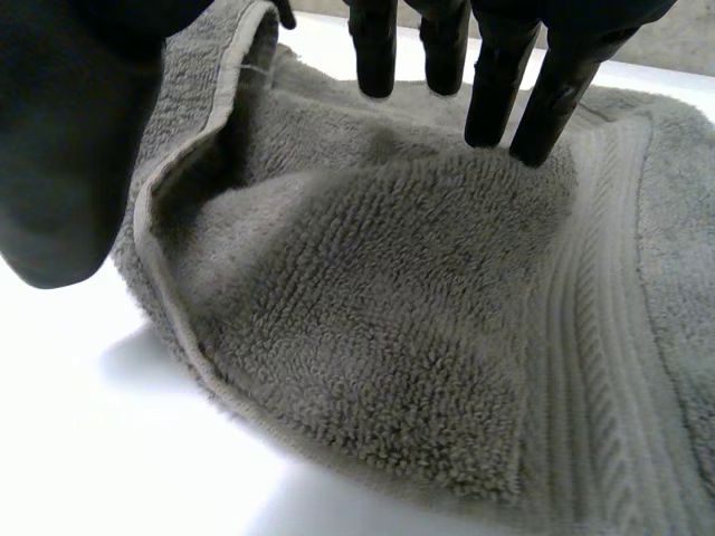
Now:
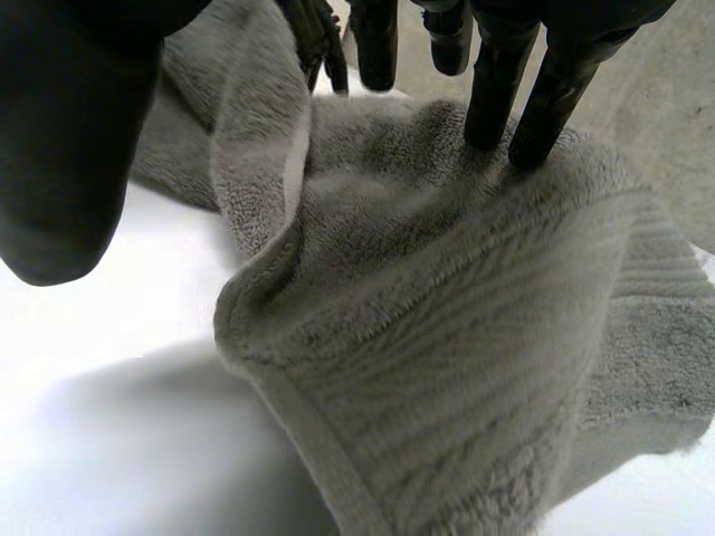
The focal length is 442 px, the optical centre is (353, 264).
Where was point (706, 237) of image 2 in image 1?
[683, 58]
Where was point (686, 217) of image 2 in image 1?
[659, 44]
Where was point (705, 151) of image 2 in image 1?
out of view
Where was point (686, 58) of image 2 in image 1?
out of view
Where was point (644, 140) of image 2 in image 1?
out of view
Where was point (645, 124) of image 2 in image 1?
out of view
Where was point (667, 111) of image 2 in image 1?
out of view
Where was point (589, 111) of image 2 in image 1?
out of view
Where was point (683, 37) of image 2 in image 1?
out of view
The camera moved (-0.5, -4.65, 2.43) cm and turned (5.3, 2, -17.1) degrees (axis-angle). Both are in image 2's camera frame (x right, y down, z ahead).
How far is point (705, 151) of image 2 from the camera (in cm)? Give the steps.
Match in image 1: out of view, so can't triangulate
Depth ≈ 58.3 cm
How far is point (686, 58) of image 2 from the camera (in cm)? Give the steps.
Match in image 1: out of view, so can't triangulate
Depth ≈ 58.1 cm
